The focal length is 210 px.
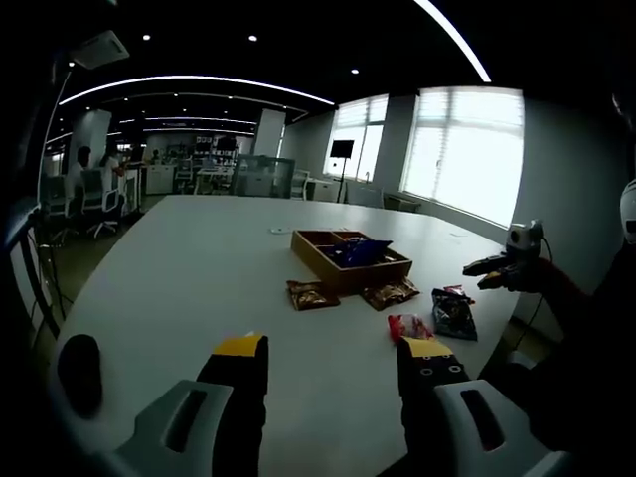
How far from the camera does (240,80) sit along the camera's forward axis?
106.77 inches

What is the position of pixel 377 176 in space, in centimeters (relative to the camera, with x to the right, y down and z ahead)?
(78.9, -108.9, 328.8)

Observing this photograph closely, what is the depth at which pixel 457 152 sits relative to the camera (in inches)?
83.99

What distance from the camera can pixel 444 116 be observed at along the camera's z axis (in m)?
2.186

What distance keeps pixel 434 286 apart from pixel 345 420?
1.250 ft

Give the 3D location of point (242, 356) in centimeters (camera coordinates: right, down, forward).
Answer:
(-4.2, 5.6, 8.5)

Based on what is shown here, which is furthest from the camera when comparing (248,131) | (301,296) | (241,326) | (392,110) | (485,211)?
(248,131)

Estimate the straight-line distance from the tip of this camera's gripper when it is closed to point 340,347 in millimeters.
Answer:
134

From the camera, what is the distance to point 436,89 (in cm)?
217.7

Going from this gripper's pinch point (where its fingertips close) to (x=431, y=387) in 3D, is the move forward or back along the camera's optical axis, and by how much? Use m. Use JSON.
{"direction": "back", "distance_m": 0.068}

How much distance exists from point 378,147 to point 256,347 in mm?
3656

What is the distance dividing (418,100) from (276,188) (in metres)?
2.755

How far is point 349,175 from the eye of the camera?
3.906 m

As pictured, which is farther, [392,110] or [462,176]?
[392,110]

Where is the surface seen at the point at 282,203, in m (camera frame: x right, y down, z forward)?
(-0.239, -0.198, 1.036)

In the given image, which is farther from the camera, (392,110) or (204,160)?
(204,160)

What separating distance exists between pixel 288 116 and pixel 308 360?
6.243 m

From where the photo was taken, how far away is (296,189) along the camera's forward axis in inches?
130.73

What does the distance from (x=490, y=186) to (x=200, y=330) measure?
8.842ft

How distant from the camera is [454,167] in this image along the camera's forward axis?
2200 millimetres

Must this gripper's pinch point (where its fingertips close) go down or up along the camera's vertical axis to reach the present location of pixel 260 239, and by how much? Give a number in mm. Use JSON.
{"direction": "up", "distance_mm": 56}

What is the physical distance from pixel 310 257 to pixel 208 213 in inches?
19.07

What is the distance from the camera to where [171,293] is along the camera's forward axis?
0.238 metres

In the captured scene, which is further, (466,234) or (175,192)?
(175,192)

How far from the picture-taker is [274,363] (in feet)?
0.619

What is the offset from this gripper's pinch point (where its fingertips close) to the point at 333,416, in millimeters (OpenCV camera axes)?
(6, 107, 15)

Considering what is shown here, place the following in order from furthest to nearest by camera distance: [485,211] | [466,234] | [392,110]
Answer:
1. [392,110]
2. [485,211]
3. [466,234]
